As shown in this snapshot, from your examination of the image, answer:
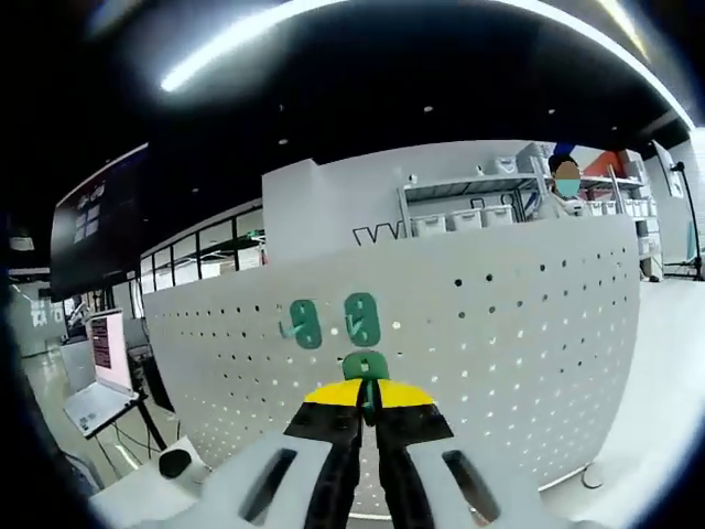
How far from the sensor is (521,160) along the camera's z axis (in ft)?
6.590

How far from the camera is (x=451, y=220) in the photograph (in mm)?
2038

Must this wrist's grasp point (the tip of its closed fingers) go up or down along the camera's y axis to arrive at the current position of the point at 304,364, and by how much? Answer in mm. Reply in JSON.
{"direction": "down", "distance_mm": 29}

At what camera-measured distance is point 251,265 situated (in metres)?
3.587

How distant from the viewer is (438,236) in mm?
170

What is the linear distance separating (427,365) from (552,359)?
0.121 m

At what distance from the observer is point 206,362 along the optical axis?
224 mm

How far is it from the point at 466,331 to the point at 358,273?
0.097m

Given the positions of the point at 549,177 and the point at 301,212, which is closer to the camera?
the point at 549,177

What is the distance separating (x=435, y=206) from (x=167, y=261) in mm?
5491

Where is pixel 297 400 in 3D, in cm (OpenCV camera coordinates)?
(-6.8, 12.9, 19.8)

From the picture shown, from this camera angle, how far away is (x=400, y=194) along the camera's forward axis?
2001 mm

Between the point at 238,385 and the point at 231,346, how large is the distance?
1.92 inches

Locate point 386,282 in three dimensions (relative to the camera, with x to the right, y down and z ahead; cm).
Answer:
(1.5, 0.9, 17.8)

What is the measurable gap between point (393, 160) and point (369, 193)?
52.5 centimetres

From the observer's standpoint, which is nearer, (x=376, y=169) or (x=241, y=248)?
(x=376, y=169)

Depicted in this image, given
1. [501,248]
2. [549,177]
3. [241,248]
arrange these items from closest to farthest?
[501,248], [549,177], [241,248]

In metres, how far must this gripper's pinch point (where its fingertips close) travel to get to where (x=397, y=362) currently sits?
0.055

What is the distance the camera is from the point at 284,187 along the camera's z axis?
2.722 m

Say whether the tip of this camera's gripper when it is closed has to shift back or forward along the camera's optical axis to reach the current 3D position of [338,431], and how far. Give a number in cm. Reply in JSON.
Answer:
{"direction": "back", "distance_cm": 6.6}

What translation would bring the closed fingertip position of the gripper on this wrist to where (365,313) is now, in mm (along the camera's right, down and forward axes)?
(-12, -22, 53)

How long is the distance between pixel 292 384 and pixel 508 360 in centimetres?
19.7

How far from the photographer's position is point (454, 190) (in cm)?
225.6

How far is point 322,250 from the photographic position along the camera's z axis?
2672mm

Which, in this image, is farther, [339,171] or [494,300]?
[339,171]

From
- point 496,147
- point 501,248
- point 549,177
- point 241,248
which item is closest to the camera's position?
point 501,248

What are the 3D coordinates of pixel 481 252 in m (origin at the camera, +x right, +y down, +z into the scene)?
(0.088, -0.014, 0.163)
